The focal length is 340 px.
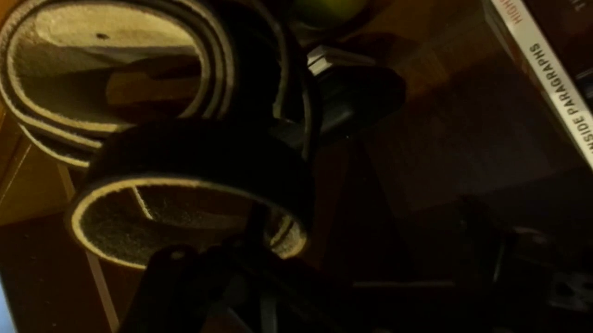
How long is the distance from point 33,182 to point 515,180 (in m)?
0.506

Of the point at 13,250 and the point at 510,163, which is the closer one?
the point at 510,163

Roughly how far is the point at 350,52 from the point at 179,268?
0.260 meters

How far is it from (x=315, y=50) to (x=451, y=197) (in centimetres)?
26.5

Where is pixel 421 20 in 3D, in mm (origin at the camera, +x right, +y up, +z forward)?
(110, 134, 306)

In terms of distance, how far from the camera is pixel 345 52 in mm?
299

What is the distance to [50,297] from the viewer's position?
0.477 meters

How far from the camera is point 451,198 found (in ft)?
1.386

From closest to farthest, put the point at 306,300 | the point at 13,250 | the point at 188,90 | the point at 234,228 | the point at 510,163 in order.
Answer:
the point at 306,300, the point at 234,228, the point at 188,90, the point at 510,163, the point at 13,250

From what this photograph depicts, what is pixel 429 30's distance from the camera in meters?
0.339

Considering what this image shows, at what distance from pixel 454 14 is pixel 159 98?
279 mm

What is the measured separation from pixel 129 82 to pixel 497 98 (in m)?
0.368

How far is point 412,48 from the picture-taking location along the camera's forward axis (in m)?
0.373

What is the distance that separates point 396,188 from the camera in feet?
1.517

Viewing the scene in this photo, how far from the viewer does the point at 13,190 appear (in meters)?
0.341

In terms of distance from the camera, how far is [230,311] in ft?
0.376

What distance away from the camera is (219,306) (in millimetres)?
116

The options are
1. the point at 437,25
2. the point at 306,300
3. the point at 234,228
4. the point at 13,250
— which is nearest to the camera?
the point at 306,300

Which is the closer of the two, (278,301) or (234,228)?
(278,301)

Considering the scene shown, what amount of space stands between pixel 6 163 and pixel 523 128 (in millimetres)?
498

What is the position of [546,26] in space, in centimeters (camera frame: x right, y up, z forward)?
(12.1, 7.0, 16.7)

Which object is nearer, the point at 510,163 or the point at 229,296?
the point at 229,296

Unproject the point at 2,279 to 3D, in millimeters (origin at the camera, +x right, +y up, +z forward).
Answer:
(-392, -146, 449)
